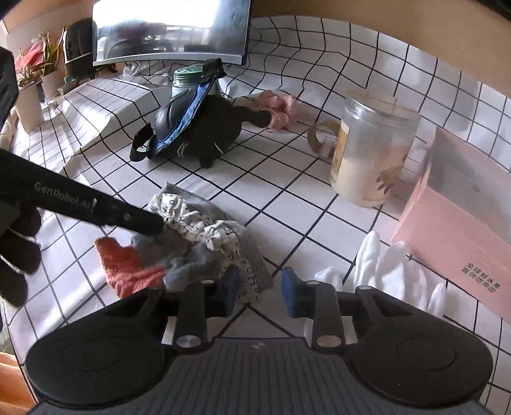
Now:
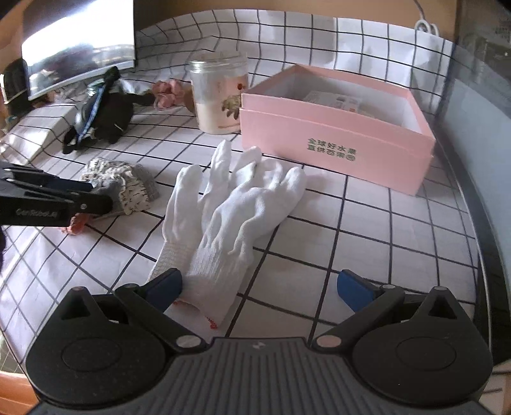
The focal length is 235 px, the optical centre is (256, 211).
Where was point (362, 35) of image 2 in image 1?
[502, 114]
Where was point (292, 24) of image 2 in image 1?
[440, 75]
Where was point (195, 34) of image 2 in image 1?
[318, 44]
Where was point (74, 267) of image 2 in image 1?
hidden
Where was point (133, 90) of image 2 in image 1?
[227, 90]
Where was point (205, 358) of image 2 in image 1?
on the gripper
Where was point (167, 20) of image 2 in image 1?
[286, 16]
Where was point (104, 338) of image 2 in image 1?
on the gripper
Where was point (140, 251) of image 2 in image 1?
hidden
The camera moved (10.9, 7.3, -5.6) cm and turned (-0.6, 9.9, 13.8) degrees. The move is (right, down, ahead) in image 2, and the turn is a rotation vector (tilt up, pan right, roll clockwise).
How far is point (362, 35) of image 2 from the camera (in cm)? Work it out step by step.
Same point in image 1: (502, 114)
Lens distortion: too large to triangulate
Estimated depth ≈ 29.1 cm
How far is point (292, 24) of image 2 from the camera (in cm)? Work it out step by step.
Same point in image 1: (440, 75)
Lens distortion: too large to triangulate
Estimated depth ≈ 30.7 cm
